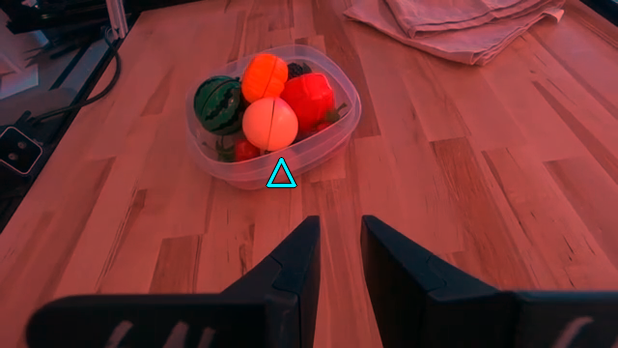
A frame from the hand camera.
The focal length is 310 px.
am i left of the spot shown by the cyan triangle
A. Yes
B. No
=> B.
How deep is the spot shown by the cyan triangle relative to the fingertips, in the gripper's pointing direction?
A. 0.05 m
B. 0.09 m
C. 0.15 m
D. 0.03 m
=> C.
